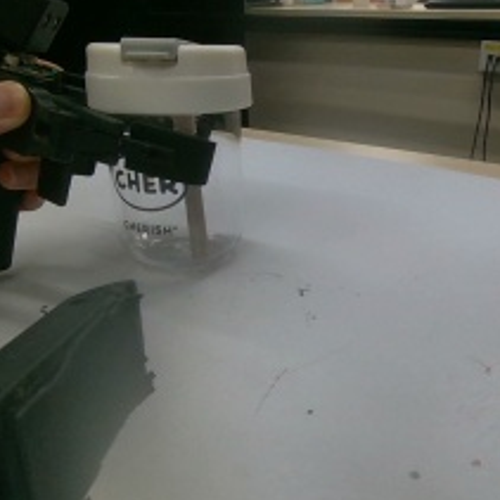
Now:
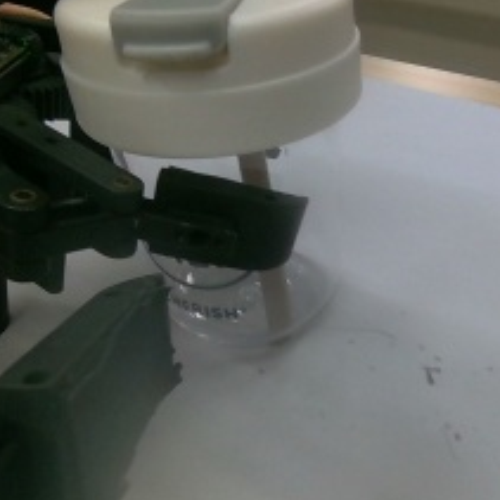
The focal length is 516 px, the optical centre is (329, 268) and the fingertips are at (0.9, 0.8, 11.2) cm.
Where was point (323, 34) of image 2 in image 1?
[227, 61]
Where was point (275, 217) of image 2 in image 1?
[198, 148]
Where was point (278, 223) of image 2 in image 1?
[199, 153]
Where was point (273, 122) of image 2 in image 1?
[198, 100]
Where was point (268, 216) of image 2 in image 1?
[194, 147]
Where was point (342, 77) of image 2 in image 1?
[238, 85]
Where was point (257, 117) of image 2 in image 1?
[189, 96]
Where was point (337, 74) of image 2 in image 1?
[235, 83]
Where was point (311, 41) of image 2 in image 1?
[220, 63]
